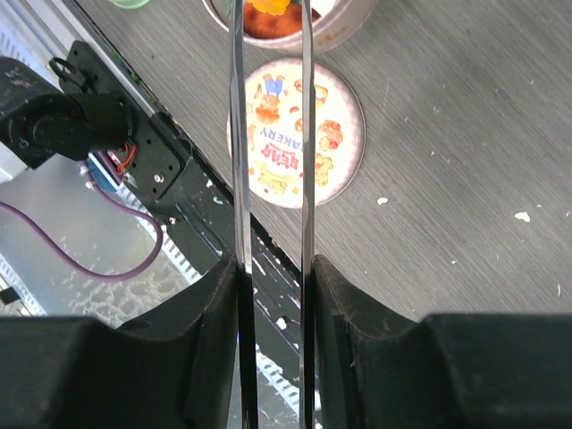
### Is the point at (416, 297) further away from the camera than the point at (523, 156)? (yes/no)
Yes.

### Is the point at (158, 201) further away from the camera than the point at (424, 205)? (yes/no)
Yes.

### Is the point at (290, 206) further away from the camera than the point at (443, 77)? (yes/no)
Yes.

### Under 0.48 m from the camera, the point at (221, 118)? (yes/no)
Yes.

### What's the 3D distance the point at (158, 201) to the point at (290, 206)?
Somewhere around 0.178 m.

